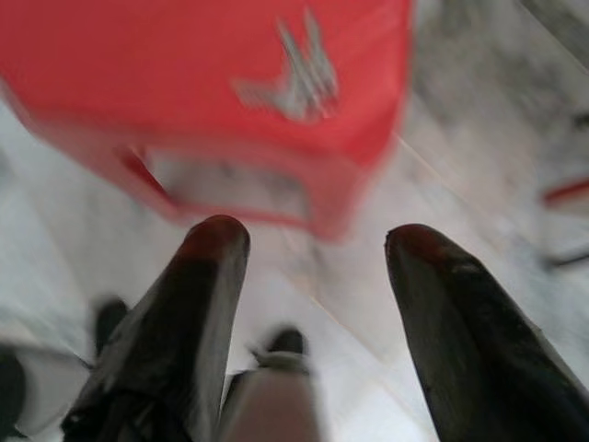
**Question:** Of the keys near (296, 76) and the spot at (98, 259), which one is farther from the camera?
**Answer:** The spot at (98, 259)

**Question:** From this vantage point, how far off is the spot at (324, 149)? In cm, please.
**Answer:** Around 22.9 centimeters

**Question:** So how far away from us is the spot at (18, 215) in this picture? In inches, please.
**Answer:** Around 27.2 inches

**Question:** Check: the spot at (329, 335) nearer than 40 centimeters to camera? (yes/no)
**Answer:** No

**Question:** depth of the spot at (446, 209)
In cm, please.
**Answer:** Around 67.7 centimeters

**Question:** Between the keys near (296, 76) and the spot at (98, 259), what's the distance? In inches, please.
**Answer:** Around 23.4 inches

